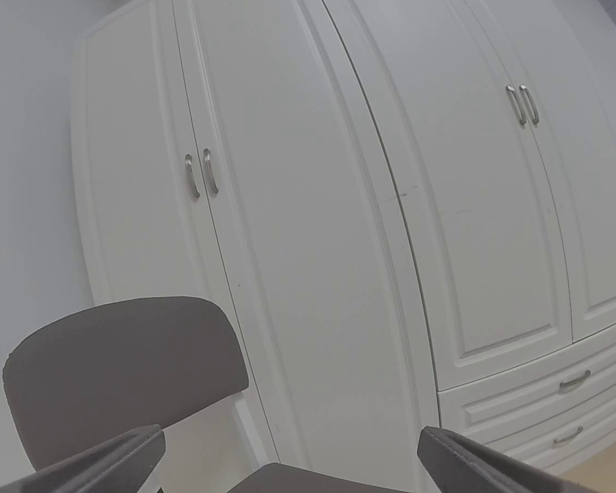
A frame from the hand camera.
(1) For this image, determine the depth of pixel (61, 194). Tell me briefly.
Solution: The z-distance from the camera to pixel (61, 194) is 76.4 cm.
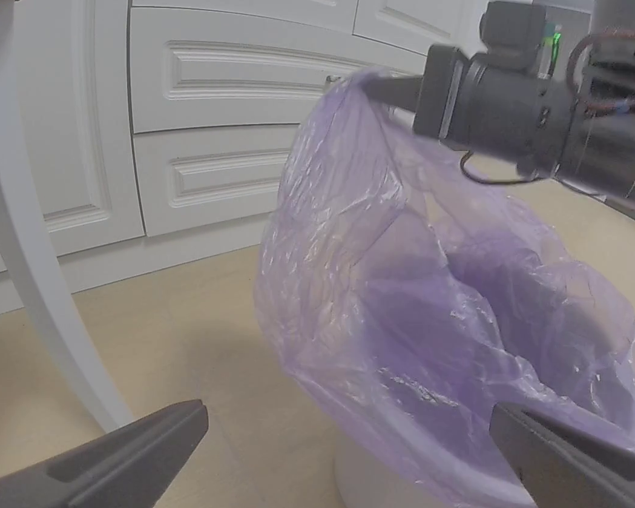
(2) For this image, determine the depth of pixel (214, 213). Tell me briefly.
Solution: The z-distance from the camera to pixel (214, 213) is 58.3 cm.
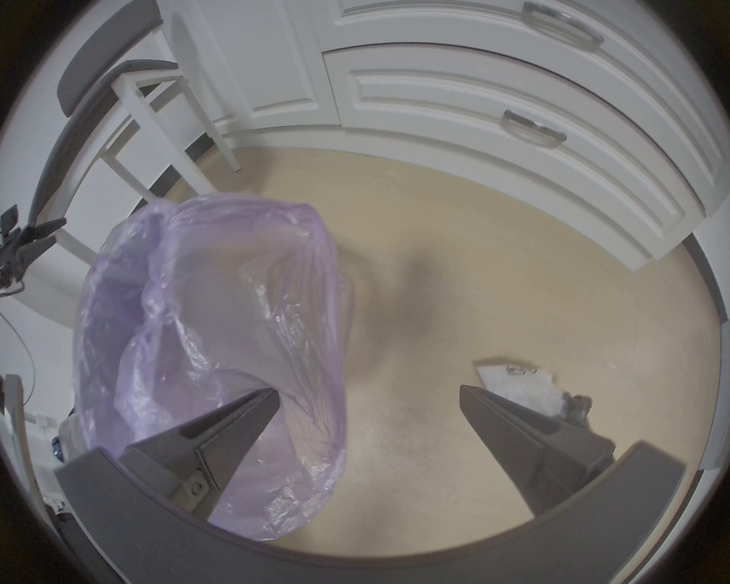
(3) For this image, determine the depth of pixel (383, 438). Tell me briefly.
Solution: The z-distance from the camera to pixel (383, 438) is 22.9 cm.
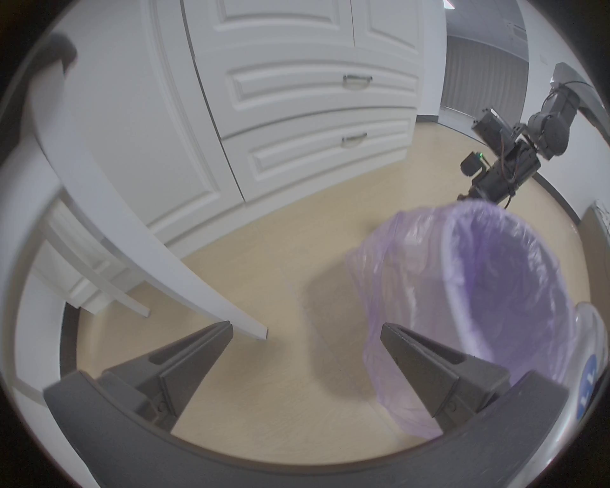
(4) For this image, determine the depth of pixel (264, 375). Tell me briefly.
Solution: The z-distance from the camera to pixel (264, 375) is 25.2 cm.
